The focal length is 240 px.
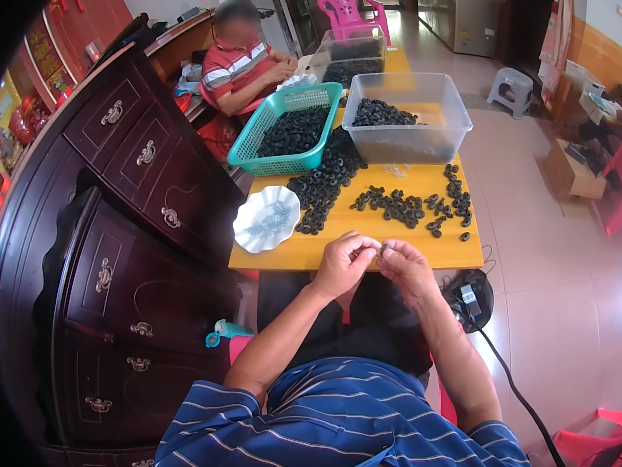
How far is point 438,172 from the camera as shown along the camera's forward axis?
53.6 centimetres

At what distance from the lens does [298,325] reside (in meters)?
0.39

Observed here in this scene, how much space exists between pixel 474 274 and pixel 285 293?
72.9cm

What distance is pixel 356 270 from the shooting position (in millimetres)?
390

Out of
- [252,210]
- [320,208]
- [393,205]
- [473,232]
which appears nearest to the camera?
[473,232]

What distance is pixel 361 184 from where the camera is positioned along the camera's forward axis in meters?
0.58

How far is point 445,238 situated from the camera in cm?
45.4

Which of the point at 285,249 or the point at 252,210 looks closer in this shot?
the point at 285,249

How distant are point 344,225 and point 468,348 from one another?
366mm

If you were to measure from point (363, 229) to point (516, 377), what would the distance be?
1.14 metres

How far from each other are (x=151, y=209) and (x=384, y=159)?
2.186ft

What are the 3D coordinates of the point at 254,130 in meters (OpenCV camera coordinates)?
(-0.195, -0.339, 0.746)

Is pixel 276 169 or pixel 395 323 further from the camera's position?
pixel 276 169

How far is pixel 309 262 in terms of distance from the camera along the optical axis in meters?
0.53

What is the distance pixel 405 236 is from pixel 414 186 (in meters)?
0.14

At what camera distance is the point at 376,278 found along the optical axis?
564 millimetres

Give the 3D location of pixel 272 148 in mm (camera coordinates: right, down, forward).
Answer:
(-123, -257, 708)

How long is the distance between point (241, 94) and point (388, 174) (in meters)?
0.77

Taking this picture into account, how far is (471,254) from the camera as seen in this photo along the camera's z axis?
42.1 cm

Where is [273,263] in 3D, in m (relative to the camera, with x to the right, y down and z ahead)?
(-0.087, 0.069, 0.557)

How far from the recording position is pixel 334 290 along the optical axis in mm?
386

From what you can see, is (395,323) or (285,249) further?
(285,249)

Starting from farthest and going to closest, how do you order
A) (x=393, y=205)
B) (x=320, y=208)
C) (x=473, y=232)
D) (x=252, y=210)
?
(x=252, y=210)
(x=320, y=208)
(x=393, y=205)
(x=473, y=232)
